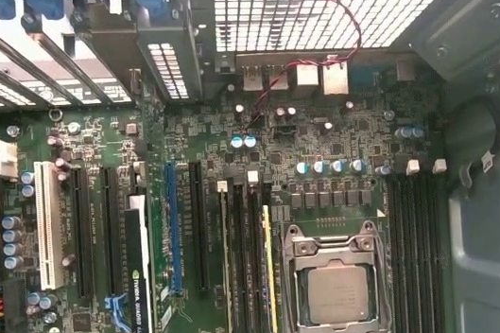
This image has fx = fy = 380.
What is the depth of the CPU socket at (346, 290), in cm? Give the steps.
Physical size ~ 7.5 cm
Opposite edges: (283, 293), (385, 289)
Size in the image = sqrt((385 - 283)**2 + (293 - 289)**2) = 102 px
Distance from the camera = focal length * physical size / size in the image = 380 * 7.5 / 102 = 27.9 cm
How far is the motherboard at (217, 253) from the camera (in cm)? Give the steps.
Physical size ~ 31.5 cm
Opposite edges: (7, 268), (447, 238)
Size in the image = sqrt((447 - 7)**2 + (268 - 238)**2) = 441 px
Distance from the camera = focal length * physical size / size in the image = 380 * 31.5 / 441 = 27.1 cm
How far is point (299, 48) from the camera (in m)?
0.235
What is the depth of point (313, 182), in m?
0.274
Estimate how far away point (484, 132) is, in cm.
24.1
